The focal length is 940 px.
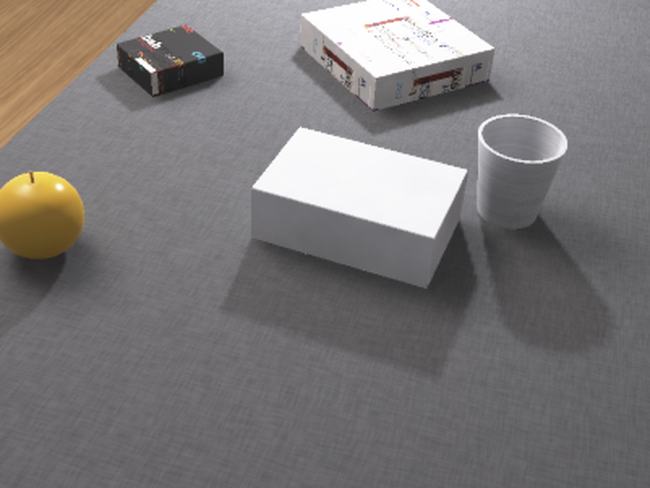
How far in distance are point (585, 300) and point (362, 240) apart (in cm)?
18.4

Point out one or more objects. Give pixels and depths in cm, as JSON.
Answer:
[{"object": "cup", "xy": [516, 180], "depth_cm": 77.1}, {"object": "box", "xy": [396, 49], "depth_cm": 97.5}]

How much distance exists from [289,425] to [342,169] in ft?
0.782

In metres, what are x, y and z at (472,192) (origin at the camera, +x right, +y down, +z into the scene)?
(0.134, -0.047, 0.853)

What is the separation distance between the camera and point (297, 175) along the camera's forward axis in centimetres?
76.8

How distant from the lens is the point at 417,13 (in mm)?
1043

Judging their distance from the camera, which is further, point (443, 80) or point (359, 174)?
point (443, 80)

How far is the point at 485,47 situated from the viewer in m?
0.988

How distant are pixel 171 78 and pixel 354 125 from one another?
0.635ft

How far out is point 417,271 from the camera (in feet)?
2.425

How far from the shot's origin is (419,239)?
2.361 feet

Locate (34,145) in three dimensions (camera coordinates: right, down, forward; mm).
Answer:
(-271, -93, 877)

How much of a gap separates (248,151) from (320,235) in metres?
0.168

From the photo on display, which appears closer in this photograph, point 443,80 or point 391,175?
point 391,175

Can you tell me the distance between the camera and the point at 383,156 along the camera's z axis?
0.797 metres

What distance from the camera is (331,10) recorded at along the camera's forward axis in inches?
40.91

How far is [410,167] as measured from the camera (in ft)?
2.577
